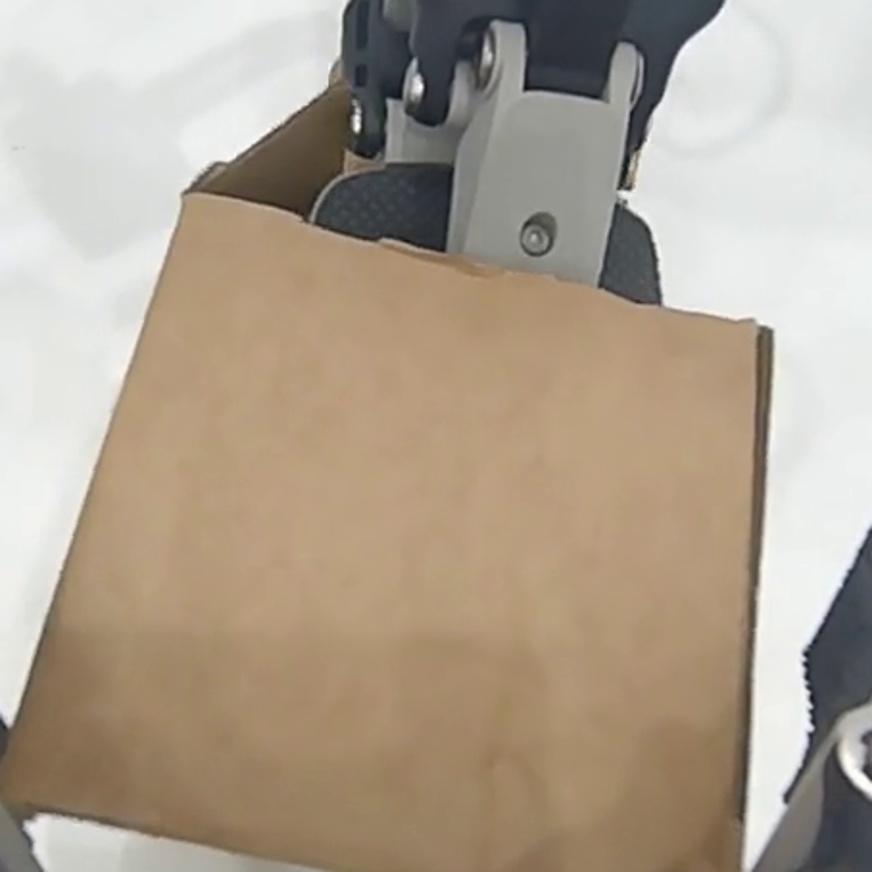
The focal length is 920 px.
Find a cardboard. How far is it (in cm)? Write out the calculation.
Pixel: (413, 573)
Opposite edges: (106, 437), (755, 563)
Apparent size = √((755 - 106)² + (563 - 437)²) = 661 px
Physical size ≈ 8.4 cm
Distance from the camera = focal length · physical size / apparent size = 920 · 8.4 / 661 = 11.7 cm
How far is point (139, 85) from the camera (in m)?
0.237
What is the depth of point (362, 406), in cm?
11.9
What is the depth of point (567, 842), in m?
0.096
